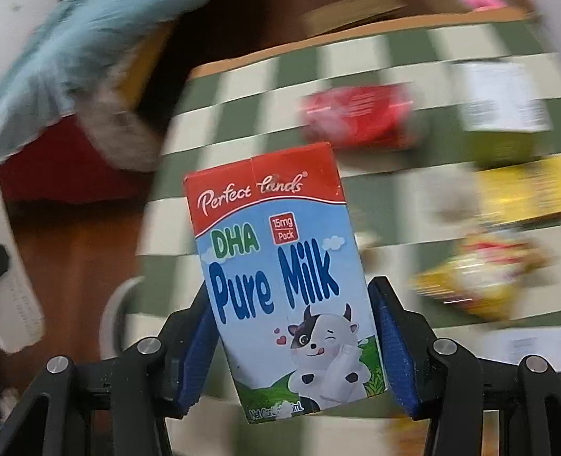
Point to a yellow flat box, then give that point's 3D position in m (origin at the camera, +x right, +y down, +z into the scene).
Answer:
[531, 189], at (0.229, -0.030, 0.233)

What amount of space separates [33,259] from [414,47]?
5.887 ft

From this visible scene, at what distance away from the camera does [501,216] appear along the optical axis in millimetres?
239

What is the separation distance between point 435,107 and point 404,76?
0.063m

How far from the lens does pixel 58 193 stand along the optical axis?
106.0 cm

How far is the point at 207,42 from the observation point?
141.0 centimetres

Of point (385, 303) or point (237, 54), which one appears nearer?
point (385, 303)

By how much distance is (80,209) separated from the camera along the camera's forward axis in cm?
127.8

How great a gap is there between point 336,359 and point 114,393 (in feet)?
0.212

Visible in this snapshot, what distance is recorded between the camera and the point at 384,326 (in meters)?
0.092

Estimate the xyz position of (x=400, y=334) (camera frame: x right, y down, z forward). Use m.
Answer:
(0.032, 0.029, 0.081)

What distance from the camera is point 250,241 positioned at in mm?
99

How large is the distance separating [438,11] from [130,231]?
1.313 m

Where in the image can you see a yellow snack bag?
(478, 274)

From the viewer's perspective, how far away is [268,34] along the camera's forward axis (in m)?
1.255

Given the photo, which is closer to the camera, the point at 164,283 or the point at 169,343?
the point at 169,343

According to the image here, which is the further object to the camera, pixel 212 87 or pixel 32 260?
pixel 32 260

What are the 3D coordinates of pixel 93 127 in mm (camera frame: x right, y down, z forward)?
(-500, -255, 734)

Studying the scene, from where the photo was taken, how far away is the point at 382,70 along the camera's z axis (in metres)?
0.363
